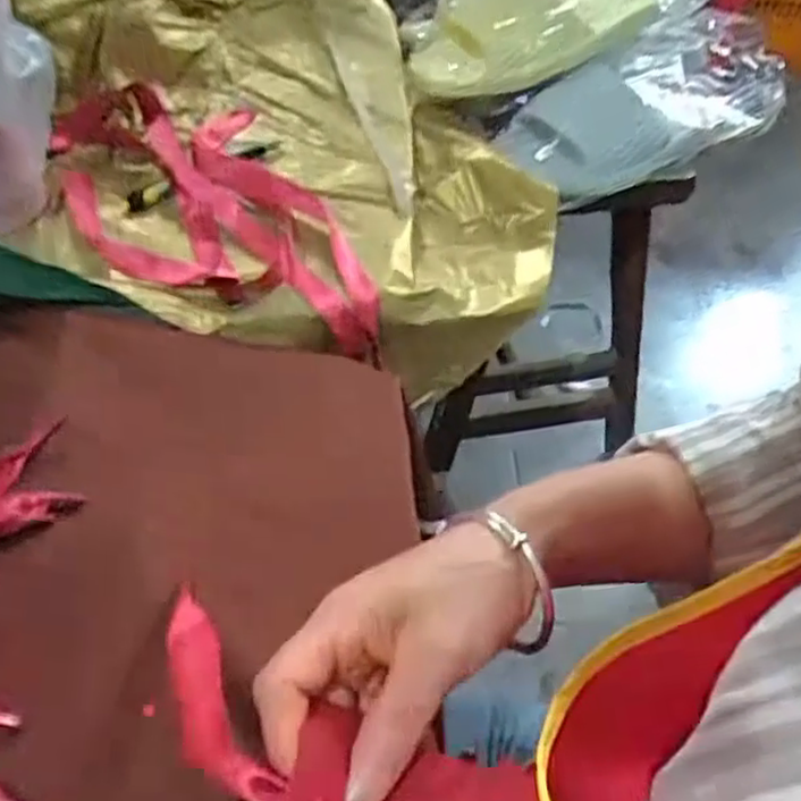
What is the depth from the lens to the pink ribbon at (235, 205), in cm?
55.2
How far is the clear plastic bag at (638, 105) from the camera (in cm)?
72.7
